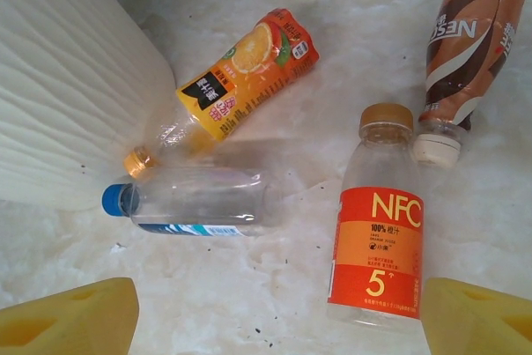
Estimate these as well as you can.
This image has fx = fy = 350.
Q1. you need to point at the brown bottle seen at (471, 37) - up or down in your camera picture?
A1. up

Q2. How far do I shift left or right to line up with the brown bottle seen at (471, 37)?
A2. 137 mm to the right

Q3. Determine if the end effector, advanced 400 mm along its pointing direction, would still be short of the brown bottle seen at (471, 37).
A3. no

